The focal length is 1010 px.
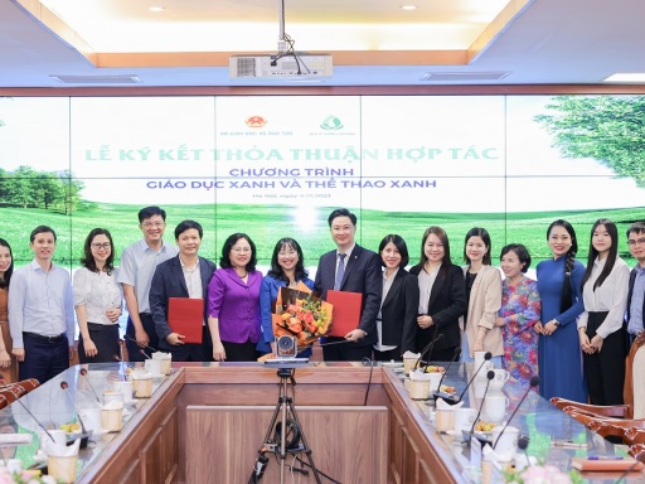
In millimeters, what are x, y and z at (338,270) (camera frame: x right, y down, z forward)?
(103, 185, 6608)

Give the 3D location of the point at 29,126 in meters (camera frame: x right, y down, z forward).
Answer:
(-2.71, -1.07, 9.27)

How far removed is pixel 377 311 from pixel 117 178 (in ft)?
12.5

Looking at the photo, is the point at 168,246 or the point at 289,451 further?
the point at 168,246

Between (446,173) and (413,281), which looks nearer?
(413,281)

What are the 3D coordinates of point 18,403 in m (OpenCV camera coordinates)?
(-1.32, 0.70, 4.34)

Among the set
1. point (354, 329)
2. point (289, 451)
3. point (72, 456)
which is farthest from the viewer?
point (354, 329)

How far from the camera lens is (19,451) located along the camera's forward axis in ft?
10.9

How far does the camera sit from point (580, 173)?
9509 millimetres

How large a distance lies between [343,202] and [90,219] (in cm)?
237

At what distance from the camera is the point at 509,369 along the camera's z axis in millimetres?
6816

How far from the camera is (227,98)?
30.7 feet

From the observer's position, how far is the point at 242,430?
17.0 ft

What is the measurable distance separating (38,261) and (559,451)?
14.2ft

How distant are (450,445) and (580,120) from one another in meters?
6.42

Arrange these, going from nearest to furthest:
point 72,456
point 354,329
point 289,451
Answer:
point 72,456, point 289,451, point 354,329

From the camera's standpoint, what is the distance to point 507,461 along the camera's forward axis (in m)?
3.00

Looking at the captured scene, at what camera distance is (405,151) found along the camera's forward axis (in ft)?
31.0

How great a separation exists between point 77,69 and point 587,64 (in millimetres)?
4137

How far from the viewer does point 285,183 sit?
9439 mm

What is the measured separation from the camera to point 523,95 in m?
9.40

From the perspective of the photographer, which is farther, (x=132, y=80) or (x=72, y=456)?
(x=132, y=80)

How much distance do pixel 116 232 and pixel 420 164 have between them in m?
2.90
